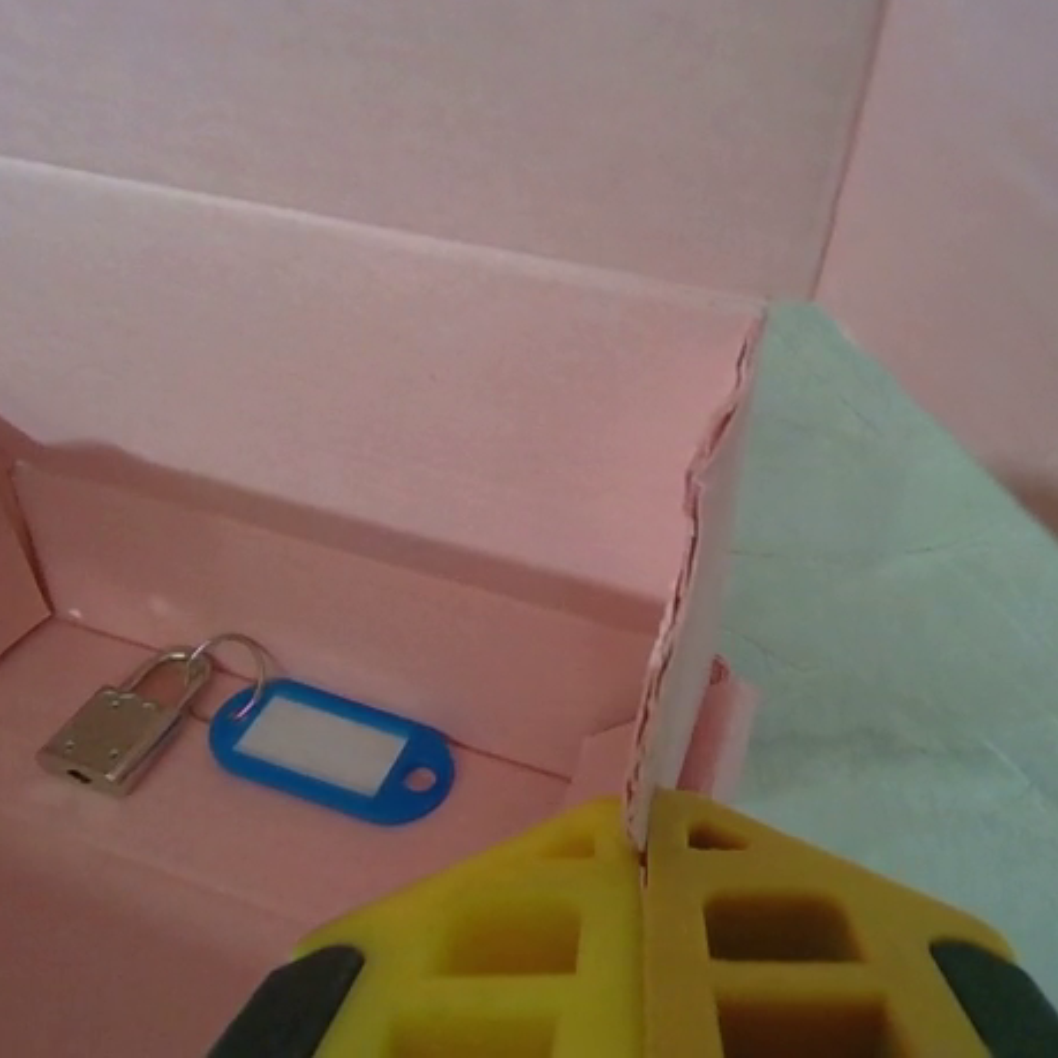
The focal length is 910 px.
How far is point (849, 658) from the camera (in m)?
0.19
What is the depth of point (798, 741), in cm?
18.2
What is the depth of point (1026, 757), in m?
0.18
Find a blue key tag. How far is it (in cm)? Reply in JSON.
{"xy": [349, 757], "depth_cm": 16.9}
